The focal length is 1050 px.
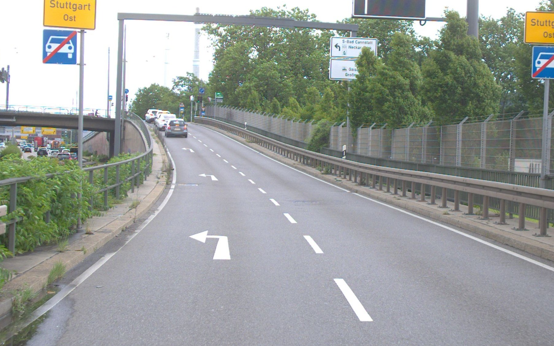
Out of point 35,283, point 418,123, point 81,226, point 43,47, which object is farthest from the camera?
point 418,123

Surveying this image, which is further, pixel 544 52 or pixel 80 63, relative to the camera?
pixel 544 52

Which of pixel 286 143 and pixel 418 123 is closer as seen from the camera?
pixel 418 123

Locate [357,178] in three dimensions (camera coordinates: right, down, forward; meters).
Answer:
(3.21, 0.22, 41.96)

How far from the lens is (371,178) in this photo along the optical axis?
3862cm

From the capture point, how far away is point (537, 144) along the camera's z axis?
861 inches

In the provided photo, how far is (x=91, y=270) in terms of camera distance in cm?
1328

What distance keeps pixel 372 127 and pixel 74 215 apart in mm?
29994

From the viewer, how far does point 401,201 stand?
95.1 ft

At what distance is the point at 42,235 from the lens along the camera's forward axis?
1413 cm

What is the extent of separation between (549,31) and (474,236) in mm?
3990

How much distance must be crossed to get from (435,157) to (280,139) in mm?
37728

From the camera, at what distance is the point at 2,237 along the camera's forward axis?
1103cm

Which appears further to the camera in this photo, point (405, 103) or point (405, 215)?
point (405, 103)

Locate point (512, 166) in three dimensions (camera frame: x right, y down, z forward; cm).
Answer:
(533, -15, 2378)

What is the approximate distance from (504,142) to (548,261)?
366 inches

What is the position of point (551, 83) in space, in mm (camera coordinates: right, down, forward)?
(5808, -1885, 22237)

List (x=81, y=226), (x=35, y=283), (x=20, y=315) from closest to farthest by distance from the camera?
(x=20, y=315)
(x=35, y=283)
(x=81, y=226)

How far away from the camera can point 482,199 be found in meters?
25.3

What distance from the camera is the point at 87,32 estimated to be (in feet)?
58.9

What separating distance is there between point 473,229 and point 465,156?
7.81 metres

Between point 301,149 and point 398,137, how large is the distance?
2311 cm

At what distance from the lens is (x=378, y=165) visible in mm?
36433
